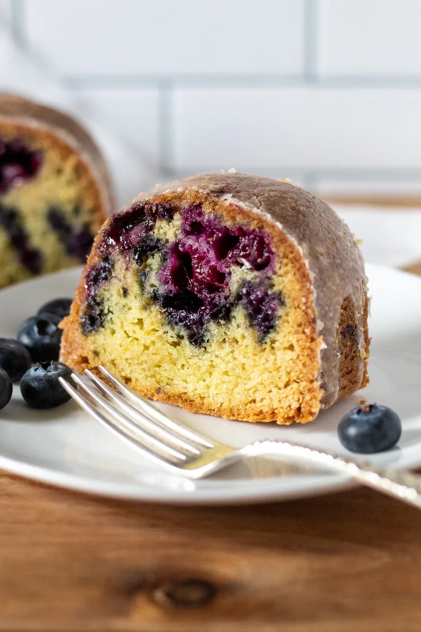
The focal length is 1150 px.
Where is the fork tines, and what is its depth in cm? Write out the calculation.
Location: (136, 419)
Edges: (61, 378), (199, 456)
Apparent size = √((199 − 61)² + (456 − 378)²) = 159 px
Physical size ≈ 4.0 cm
Depth = focal length × physical size / apparent size = 1150 × 4.0 / 159 = 28.9 cm
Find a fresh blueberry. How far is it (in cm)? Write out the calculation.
Location: (369, 429)
Edges: (338, 434), (400, 425)
Apparent size = √((400 − 338)² + (434 − 425)²) = 63 px
Physical size ≈ 1.5 cm
Depth = focal length × physical size / apparent size = 1150 × 1.5 / 63 = 27.4 cm
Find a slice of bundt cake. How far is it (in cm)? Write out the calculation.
Location: (225, 299)
Edges: (79, 287), (367, 315)
Apparent size = √((367 − 79)² + (315 − 287)²) = 289 px
Physical size ≈ 7.9 cm
Depth = focal length × physical size / apparent size = 1150 × 7.9 / 289 = 31.4 cm
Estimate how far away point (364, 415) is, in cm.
28.0
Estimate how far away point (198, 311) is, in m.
0.320
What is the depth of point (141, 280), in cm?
32.8
